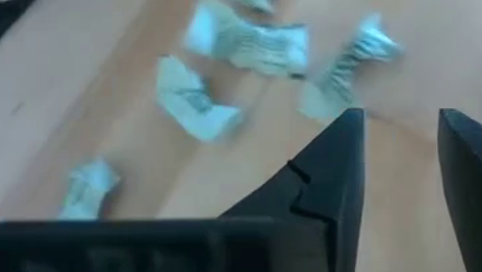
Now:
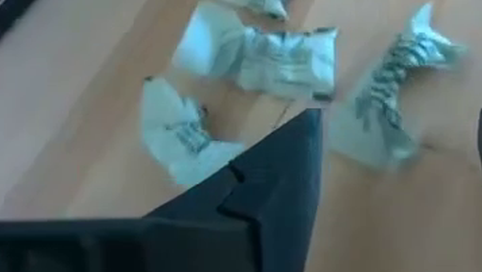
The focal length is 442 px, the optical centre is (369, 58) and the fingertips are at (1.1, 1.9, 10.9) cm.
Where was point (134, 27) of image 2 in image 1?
[144, 10]
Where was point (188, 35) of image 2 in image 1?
[194, 24]
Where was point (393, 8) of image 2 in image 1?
[352, 12]
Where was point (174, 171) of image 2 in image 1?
[186, 124]
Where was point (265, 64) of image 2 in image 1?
[254, 49]
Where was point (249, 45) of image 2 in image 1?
[242, 34]
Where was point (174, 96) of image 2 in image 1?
[183, 70]
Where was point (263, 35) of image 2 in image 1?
[253, 27]
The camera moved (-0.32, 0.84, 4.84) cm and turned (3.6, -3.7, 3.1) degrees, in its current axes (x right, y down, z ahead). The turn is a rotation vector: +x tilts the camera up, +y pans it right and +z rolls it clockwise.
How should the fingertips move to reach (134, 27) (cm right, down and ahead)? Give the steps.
In image 1: (144, 10)
Lens distortion: small
Corrected for the turn = (144, 10) rotated by (-3.6, 3.7, -3.1) degrees = (178, 50)
Parallax in x = 178 - 134 = 44 px
Pixels from centre = 178 - 369 = -191 px
Depth = (focal length * move right - pixels from centre * move ahead) / parallax = (442 * (-0.32) - (-191) * 4.84) / 44 = (-141.44 - (-924.44)) / 44 = 783 / 44 = 17.8 cm
Right of the camera = (x - centre x) * depth / focal length = (134 - 369) * 17.8 / 442 = -9.5 cm
Down from the camera = (y - centre y) * depth / focal length = (27 - 58) * 17.8 / 442 = -1.2 cm
From the fingertips = (right, down, depth) - fingertips = (-9.5, -1.2, 17.8) - (1.1, 1.9, 10.9) = (-10.6, -3.1, 6.9) cm
Between the fingers? no
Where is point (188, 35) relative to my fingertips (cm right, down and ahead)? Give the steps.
In image 1: (194, 24)
Lens distortion: small
Corrected for the turn = (194, 24) rotated by (-3.6, 3.7, -3.1) degrees = (226, 61)
Parallax in x = 226 - 188 = 38 px
Pixels from centre = 226 - 369 = -143 px
Depth = (focal length * move right - pixels from centre * move ahead) / parallax = (442 * (-0.32) - (-143) * 4.84) / 38 = (-141.44 - (-692.12)) / 38 = 550.68 / 38 = 14.5 cm
Right of the camera = (x - centre x) * depth / focal length = (188 - 369) * 14.5 / 442 = -5.9 cm
Down from the camera = (y - centre y) * depth / focal length = (35 - 58) * 14.5 / 442 = -0.8 cm
From the fingertips = (right, down, depth) - fingertips = (-5.9, -0.8, 14.5) - (1.1, 1.9, 10.9) = (-7.0, -2.7, 3.6) cm
Between the fingers? no
